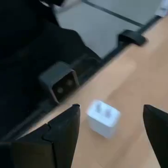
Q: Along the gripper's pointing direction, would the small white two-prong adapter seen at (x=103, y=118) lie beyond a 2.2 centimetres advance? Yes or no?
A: Yes.
